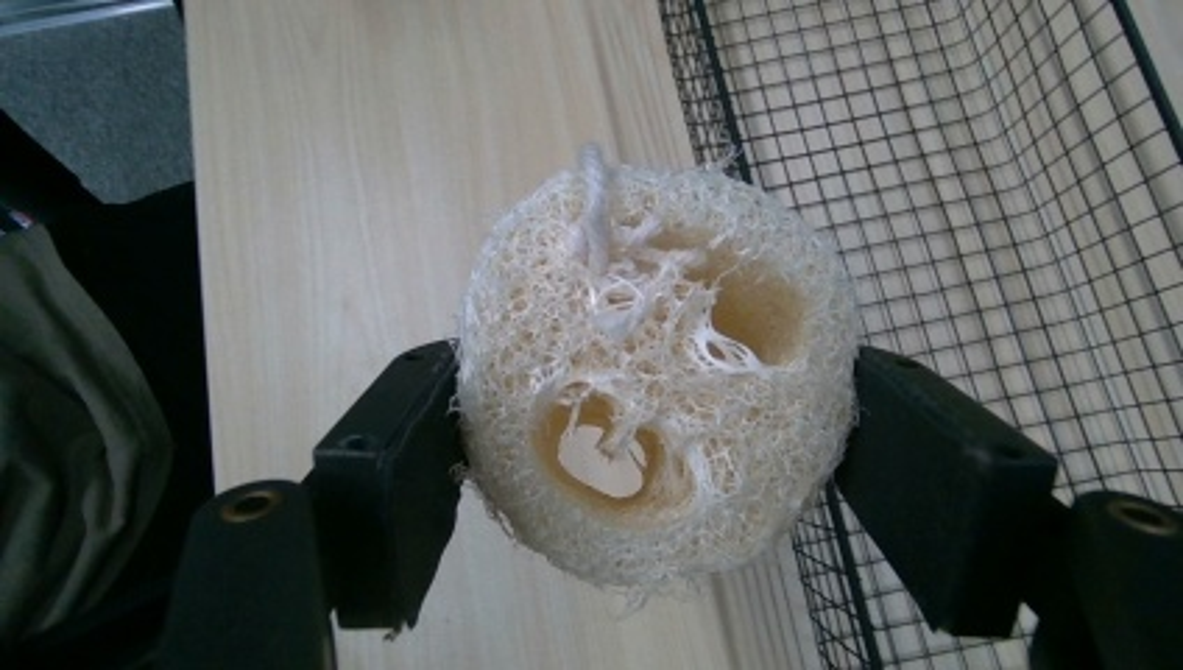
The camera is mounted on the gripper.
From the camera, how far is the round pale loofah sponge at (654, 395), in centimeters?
7.1 centimeters
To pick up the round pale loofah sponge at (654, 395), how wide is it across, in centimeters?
5.0 centimeters
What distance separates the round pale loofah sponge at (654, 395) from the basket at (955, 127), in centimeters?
29.5 centimeters
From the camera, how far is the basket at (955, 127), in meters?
0.289 meters
